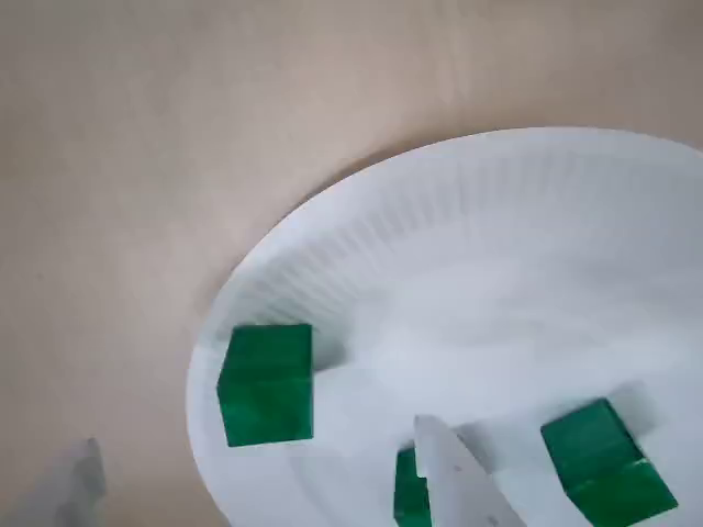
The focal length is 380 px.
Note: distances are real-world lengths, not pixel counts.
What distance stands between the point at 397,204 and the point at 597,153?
0.125 ft

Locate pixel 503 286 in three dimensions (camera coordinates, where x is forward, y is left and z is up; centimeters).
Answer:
(9.1, -4.4, 0.1)

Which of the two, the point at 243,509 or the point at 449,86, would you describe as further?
the point at 243,509

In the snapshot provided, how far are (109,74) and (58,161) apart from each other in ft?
0.086

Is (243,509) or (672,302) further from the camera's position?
(243,509)

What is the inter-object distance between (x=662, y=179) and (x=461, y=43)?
4.8cm

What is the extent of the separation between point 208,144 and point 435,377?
0.273 ft

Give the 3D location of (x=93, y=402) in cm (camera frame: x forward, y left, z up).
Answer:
(12.6, 7.5, -3.8)

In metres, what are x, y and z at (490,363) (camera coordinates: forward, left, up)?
(0.100, -0.044, -0.020)

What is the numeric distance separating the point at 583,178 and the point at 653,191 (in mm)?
14

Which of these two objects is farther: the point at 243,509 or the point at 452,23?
the point at 243,509

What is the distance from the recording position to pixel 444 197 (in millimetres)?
81

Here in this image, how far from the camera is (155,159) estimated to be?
0.094 metres

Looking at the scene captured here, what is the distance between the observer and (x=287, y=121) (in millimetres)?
87

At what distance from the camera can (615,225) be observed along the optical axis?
80 mm

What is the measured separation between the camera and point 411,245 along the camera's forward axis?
0.088 meters

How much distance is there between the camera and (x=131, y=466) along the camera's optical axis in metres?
0.136

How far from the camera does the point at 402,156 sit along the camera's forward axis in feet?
0.253

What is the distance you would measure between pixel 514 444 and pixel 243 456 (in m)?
0.080

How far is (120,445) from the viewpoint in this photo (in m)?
0.132

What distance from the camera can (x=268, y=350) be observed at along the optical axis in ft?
0.297
